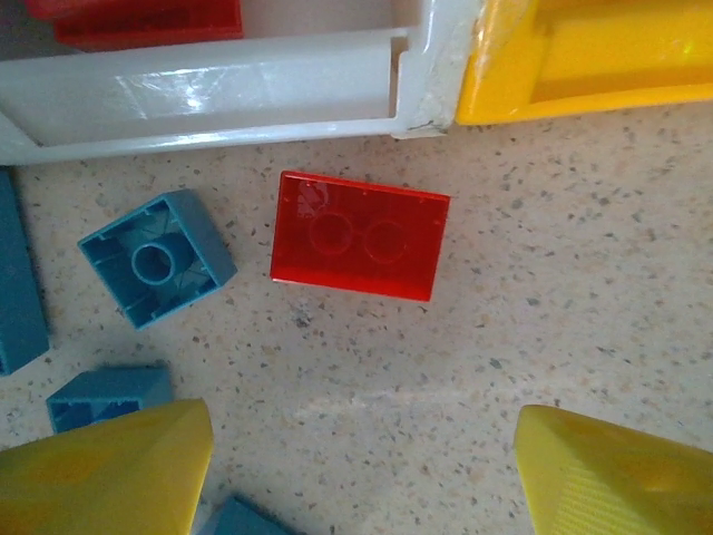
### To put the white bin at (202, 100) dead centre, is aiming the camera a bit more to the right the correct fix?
no

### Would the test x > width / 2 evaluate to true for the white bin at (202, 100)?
no

